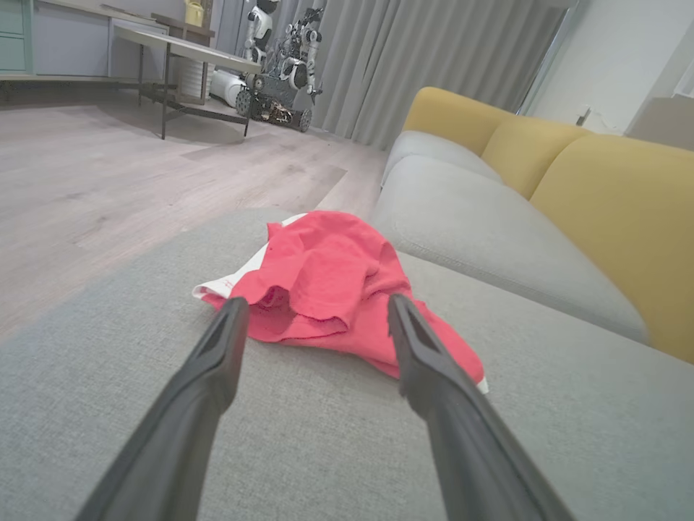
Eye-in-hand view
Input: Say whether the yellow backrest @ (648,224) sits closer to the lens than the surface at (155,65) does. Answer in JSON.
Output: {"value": true}
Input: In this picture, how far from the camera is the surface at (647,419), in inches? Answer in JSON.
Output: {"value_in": 12.9}
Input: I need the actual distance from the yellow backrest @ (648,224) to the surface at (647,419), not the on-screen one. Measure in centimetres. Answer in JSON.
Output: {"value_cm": 74.5}
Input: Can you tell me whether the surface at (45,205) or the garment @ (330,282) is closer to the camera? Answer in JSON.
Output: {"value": "garment @ (330,282)"}
